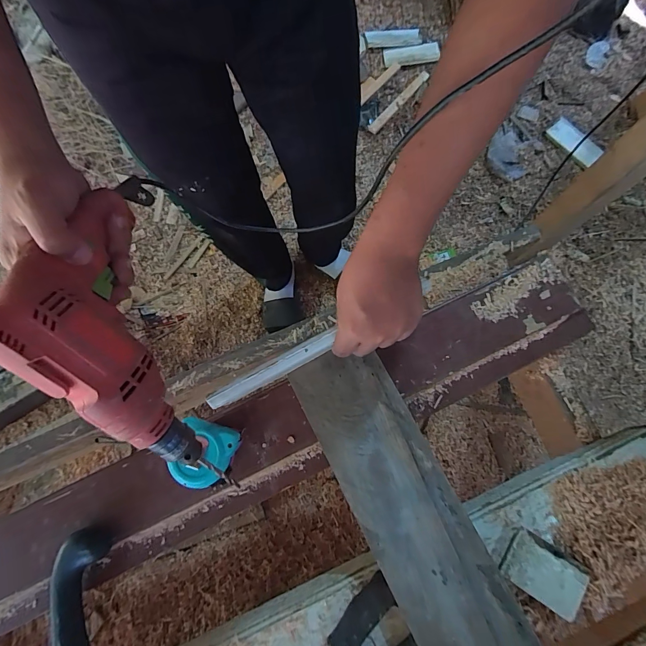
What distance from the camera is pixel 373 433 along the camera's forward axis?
0.44 meters

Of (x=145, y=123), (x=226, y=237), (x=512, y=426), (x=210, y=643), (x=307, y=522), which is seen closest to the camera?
(x=210, y=643)

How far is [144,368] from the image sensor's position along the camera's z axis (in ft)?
0.96

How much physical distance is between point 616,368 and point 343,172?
1.00 m

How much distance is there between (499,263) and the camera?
561 mm

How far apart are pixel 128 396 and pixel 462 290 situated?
1.543ft

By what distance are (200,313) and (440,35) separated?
1.40 m

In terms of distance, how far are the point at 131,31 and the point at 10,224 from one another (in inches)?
10.14

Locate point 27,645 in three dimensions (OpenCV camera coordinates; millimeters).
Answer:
(-651, 712, 790)

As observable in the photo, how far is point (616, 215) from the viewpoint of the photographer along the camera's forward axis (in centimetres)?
118.1

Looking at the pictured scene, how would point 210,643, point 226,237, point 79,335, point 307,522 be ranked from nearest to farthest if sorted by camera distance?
point 79,335 → point 210,643 → point 226,237 → point 307,522

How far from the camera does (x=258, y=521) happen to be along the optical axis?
33.95 inches

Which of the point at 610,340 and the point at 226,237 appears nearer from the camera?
the point at 226,237

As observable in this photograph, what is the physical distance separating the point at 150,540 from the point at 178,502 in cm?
5.6

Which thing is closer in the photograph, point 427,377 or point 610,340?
point 427,377

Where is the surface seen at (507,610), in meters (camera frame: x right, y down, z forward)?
(0.204, 0.317, 0.395)

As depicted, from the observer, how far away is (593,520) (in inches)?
17.32

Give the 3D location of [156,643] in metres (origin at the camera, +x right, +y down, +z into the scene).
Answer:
(-0.341, 0.655, 0.734)

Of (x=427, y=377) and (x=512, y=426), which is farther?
(x=512, y=426)

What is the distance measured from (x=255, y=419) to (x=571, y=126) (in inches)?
59.12

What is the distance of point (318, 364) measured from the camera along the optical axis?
463 millimetres

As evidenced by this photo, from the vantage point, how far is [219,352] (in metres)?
1.13

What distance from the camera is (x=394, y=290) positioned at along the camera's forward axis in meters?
0.34
